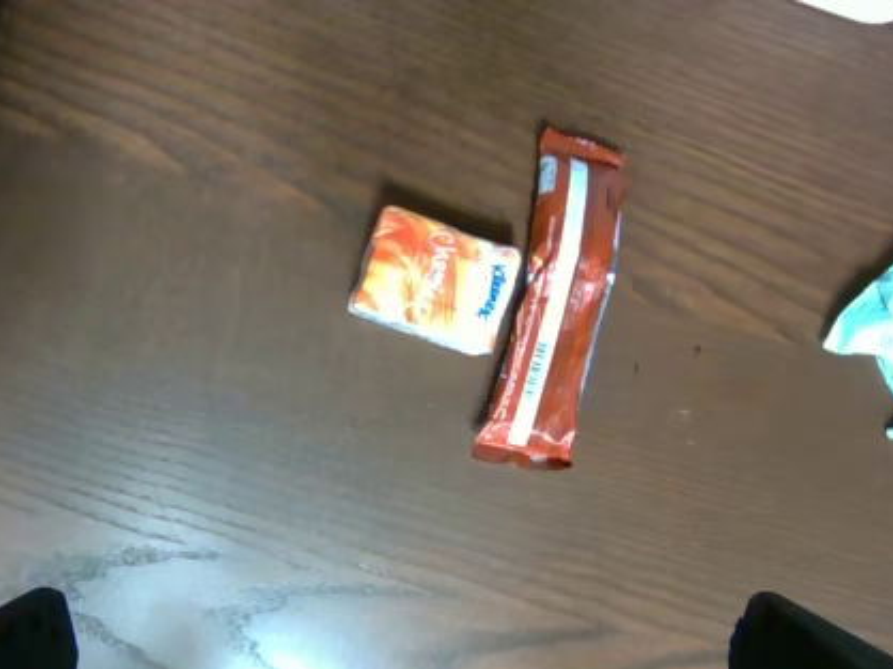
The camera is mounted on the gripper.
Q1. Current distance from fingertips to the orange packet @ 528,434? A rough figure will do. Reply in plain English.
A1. Straight-line range from the fingertips to the orange packet @ 528,434: 262 millimeters.

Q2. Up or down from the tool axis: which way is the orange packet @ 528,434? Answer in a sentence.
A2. In the gripper's frame, the vertical direction toward the orange packet @ 528,434 is down.

